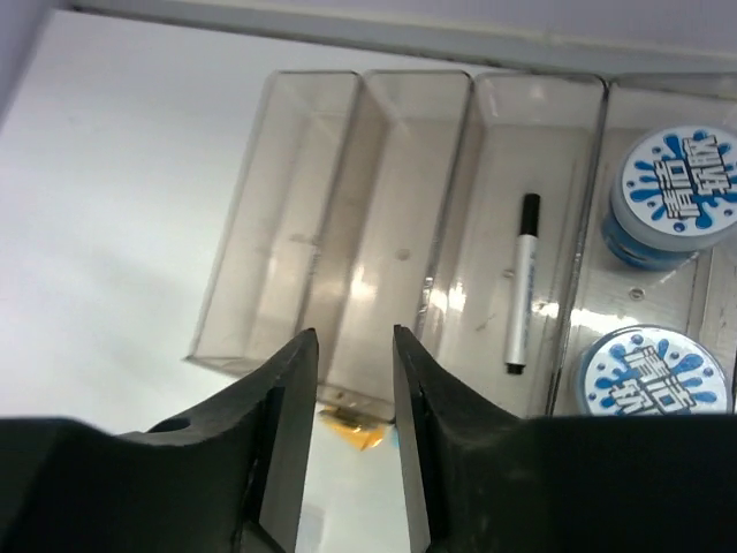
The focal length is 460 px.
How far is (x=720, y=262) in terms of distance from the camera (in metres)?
0.271

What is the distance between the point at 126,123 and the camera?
485 millimetres

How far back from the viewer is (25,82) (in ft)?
1.864

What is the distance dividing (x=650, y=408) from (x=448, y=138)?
229 mm

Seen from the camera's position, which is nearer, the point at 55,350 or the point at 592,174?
the point at 592,174

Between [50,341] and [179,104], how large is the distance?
0.276 m

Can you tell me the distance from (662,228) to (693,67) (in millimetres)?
167

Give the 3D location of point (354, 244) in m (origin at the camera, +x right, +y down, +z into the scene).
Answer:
(-0.013, -0.027, 0.352)

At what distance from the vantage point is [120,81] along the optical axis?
50.3 centimetres

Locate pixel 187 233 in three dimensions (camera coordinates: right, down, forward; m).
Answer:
(-0.171, -0.043, 0.424)

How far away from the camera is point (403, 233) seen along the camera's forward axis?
348mm

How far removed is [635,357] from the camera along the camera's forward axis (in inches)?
8.53

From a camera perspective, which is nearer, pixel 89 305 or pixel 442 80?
pixel 442 80

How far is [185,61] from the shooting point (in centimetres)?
47.2

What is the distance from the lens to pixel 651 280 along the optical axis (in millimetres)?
283

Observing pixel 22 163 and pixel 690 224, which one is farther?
pixel 22 163

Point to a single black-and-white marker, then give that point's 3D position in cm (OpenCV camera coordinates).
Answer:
(522, 281), at (10.1, 0.1, 30.3)

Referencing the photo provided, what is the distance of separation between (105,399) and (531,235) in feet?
1.307
